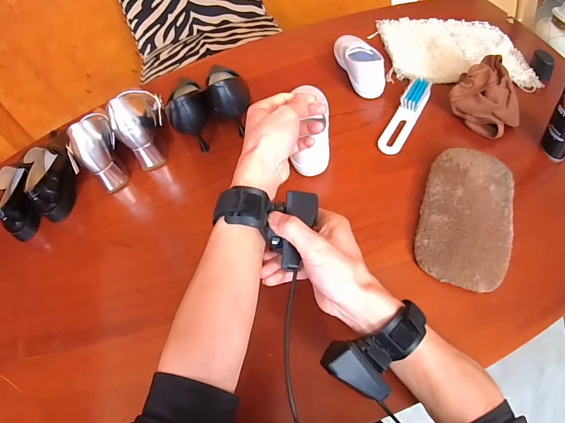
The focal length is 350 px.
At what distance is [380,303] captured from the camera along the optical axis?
27.5cm

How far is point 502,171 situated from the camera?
16.31 inches

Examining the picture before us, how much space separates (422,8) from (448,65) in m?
0.232

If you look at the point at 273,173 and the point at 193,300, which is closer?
the point at 193,300

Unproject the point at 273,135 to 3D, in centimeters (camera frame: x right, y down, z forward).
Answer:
(-0.7, -7.0, 31.6)

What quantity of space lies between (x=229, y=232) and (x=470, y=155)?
35.2cm

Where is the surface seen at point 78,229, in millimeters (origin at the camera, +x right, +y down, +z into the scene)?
(-377, 31, 573)

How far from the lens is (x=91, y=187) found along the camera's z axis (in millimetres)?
593

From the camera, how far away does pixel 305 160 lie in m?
0.484

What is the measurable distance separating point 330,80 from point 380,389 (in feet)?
1.660

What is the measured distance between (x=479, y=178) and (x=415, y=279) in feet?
0.535

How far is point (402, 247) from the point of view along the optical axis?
415 millimetres

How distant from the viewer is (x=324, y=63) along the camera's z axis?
0.619 meters

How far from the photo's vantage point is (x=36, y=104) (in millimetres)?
1596

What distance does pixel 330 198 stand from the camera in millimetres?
473

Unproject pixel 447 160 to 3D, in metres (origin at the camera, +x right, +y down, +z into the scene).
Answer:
(0.226, -0.070, 0.438)

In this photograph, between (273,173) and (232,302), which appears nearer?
(232,302)

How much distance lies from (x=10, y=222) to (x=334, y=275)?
56.6 centimetres

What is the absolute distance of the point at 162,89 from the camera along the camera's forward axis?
645mm

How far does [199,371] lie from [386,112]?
1.559 ft
